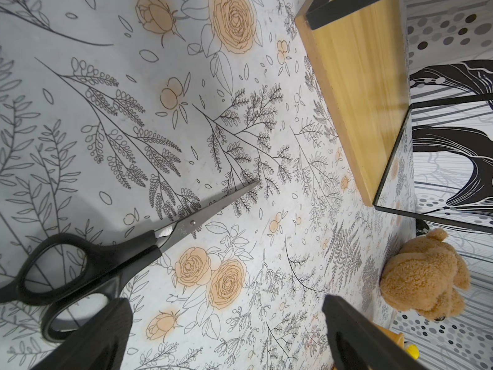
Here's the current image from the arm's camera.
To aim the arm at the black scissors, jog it 0.056 meters left and 0.007 meters up.
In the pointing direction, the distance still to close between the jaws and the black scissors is 0.018 meters.
